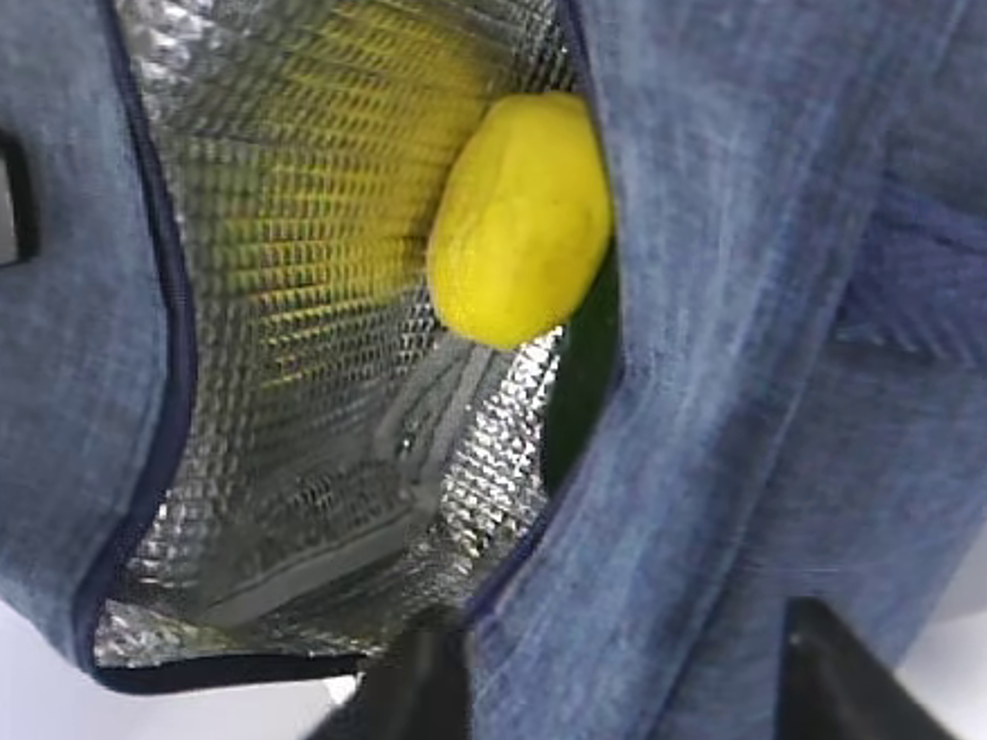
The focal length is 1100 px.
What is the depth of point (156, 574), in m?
0.23
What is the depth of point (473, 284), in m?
0.29
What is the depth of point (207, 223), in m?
0.22
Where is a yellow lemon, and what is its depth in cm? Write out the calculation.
Location: (520, 219)
Opposite edges: (486, 345), (564, 94)
Size in pixels = √((564 − 486)² + (345 − 94)²) = 263 px
True size ≈ 7.0 cm
Depth = focal length × true size / size in pixels = 1100 × 7.0 / 263 = 29.3 cm
